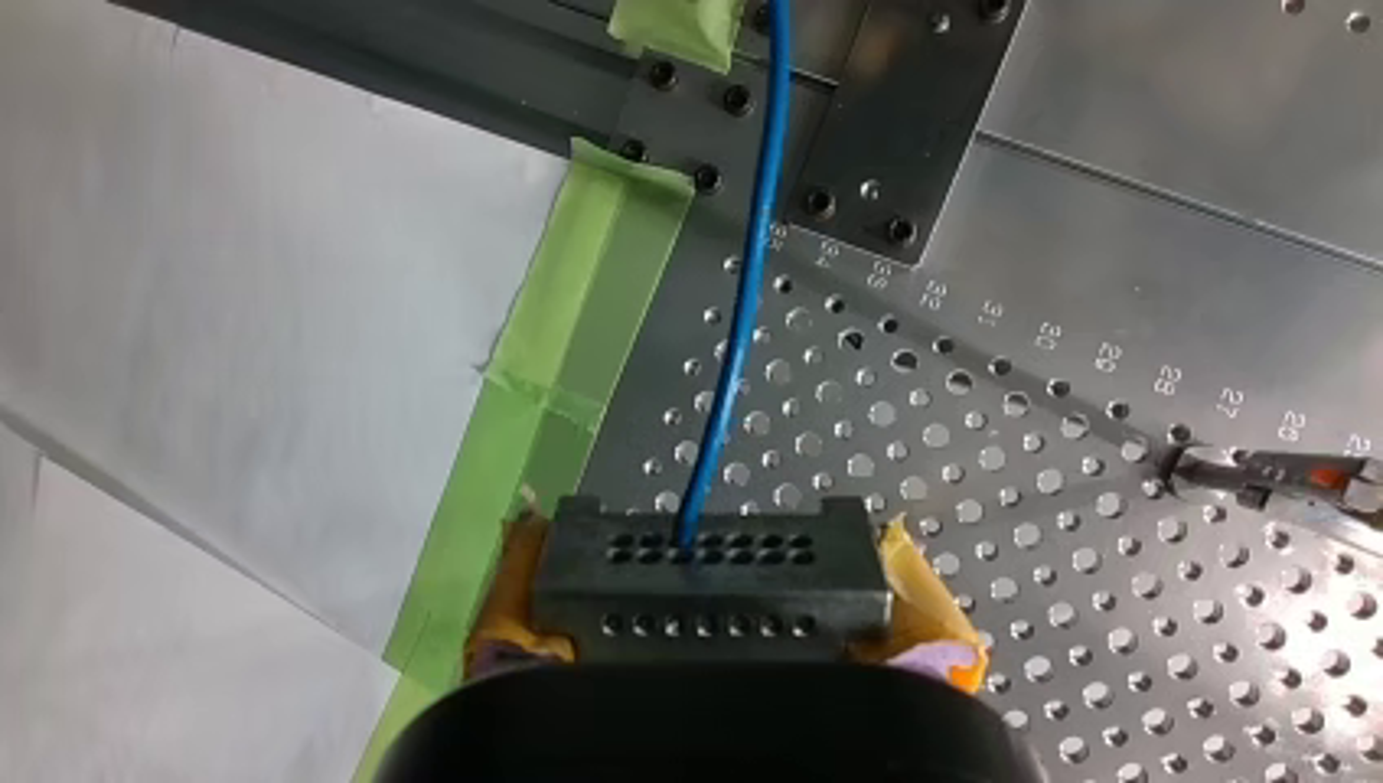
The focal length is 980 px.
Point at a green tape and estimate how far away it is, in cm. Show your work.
Location: (699, 40)
Endpoints: (618, 37), (735, 37)
Size in the image = 735 - 618 = 117 px
Physical size ≈ 4.5 cm
Depth = focal length * physical size / size in the image = 980 * 4.5 / 117 = 37.7 cm
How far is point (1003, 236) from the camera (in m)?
0.336
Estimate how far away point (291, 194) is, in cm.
40.2
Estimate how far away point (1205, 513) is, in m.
0.321
